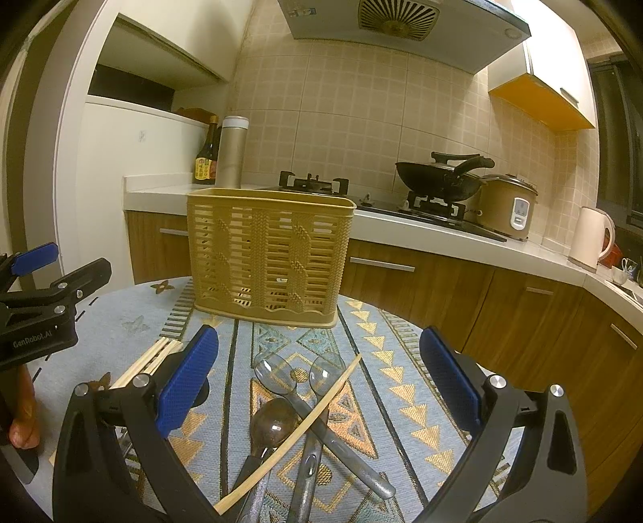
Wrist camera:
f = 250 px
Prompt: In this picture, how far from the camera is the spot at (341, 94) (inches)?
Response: Depth: 35.3in.

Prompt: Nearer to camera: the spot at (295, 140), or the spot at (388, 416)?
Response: The spot at (388, 416) is in front.

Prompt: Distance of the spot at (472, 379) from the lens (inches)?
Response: The spot at (472, 379) sits about 2.6in away.

